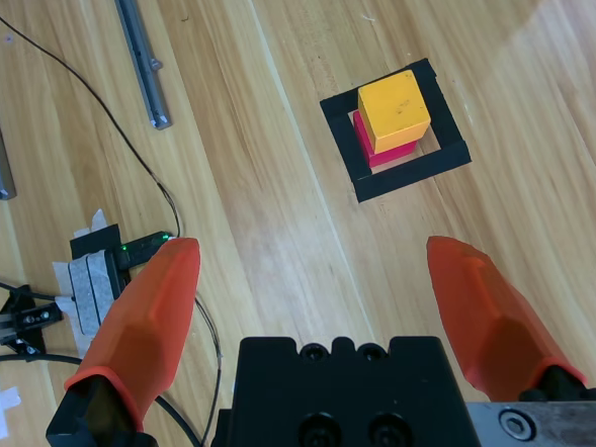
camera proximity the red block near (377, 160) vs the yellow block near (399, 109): the yellow block
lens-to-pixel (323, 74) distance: 15 in
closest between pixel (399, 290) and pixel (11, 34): pixel (399, 290)
